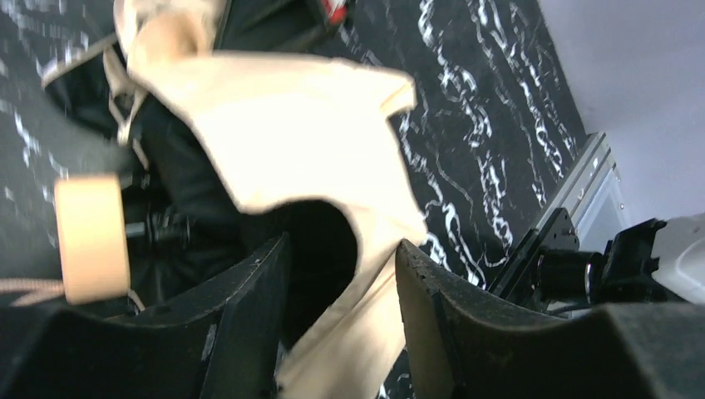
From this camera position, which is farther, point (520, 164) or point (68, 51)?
point (520, 164)

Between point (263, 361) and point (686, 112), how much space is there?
634 mm

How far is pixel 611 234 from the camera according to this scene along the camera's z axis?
57.4 centimetres

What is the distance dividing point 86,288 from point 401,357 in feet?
0.80

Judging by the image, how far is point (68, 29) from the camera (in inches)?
7.55

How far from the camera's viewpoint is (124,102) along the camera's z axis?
19.3 cm

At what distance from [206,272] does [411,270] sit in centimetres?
12.2

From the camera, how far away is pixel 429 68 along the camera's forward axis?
35.4 cm

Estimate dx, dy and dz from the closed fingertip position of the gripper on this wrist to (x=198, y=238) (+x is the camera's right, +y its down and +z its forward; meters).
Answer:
(-0.072, 0.000, 0.032)

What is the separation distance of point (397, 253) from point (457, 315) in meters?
0.07

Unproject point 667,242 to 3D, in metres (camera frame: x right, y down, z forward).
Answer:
(0.280, 0.034, 0.310)

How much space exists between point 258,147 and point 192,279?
9.2 centimetres

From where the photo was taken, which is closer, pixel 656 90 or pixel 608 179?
pixel 656 90

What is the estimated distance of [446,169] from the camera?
35.8 centimetres

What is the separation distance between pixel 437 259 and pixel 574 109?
14.67 inches

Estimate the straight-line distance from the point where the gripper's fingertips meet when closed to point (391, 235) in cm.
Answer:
2.2

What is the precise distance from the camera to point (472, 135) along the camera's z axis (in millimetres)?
385

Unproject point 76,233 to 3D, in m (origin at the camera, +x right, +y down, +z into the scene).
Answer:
(-0.113, 0.013, 0.149)

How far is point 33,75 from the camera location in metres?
0.18

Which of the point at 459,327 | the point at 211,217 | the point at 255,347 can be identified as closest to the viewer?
the point at 459,327

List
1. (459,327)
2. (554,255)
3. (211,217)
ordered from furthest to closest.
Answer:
(554,255) → (211,217) → (459,327)

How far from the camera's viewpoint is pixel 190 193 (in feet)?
0.54

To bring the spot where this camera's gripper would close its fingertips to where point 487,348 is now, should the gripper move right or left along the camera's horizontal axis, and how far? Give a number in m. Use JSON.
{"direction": "right", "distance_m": 0.023}

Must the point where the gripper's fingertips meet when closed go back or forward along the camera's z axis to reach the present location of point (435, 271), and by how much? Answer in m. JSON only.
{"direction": "back", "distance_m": 0.043}

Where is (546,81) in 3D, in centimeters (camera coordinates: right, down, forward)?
(27.4, -16.7, 48.7)

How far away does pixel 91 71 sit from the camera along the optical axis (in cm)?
19.5

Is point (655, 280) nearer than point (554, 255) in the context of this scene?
Yes
